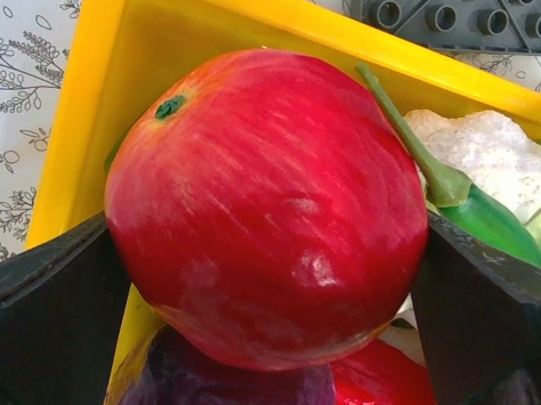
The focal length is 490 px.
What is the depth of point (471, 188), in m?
0.155
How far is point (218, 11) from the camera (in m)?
0.162
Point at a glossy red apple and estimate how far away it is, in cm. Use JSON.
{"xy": [265, 201], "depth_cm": 9.8}
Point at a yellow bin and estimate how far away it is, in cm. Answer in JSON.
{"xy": [175, 10], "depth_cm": 16.7}
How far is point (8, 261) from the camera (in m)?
0.096
